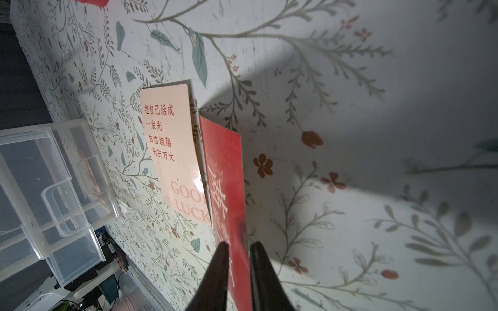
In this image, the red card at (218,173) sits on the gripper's left.
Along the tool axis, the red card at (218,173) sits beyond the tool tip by 0.04m.
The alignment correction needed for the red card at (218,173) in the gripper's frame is 0.02m to the left and 0.02m up.
